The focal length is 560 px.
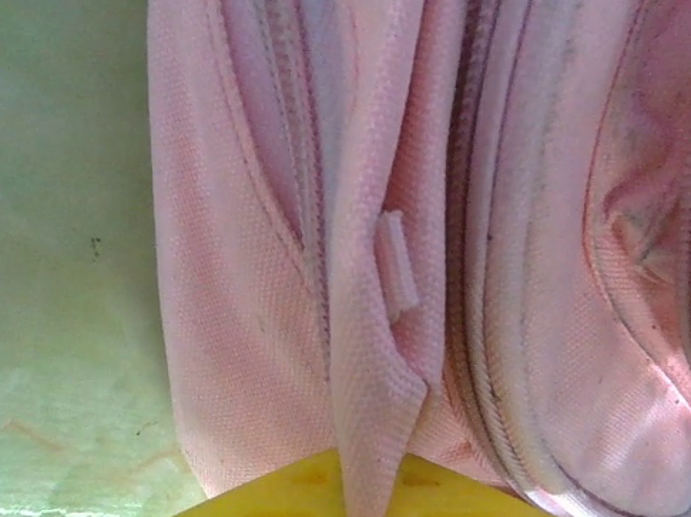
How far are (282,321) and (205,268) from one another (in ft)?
0.05

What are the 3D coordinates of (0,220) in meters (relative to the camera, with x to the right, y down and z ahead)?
(-0.059, -0.007, 0.097)

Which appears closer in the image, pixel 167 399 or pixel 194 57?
pixel 194 57

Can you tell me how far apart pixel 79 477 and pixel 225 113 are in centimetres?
8.2

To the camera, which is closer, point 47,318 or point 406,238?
point 406,238

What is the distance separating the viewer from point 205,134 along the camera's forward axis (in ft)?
0.30

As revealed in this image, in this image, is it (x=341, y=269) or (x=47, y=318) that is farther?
(x=47, y=318)

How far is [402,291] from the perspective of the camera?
71mm

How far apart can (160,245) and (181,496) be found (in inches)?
2.61

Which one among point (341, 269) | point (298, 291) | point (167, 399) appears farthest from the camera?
point (167, 399)

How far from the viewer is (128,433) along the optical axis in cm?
11.9

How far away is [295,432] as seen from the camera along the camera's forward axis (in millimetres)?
105

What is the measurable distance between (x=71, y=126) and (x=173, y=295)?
0.04 m

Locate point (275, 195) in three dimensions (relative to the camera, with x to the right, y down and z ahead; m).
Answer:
(-0.011, -0.010, 0.089)

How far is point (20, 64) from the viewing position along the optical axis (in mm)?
93

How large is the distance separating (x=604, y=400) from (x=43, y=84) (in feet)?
0.40

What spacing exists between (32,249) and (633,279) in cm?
11.5

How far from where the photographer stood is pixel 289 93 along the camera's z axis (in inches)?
3.23

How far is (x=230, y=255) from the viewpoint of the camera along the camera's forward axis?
0.10 meters

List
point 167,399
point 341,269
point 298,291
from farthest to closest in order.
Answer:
point 167,399 → point 298,291 → point 341,269

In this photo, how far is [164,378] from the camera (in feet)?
0.40

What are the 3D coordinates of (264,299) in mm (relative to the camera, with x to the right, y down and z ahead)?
(-14, 7, 96)

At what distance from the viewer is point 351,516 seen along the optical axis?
6.5cm
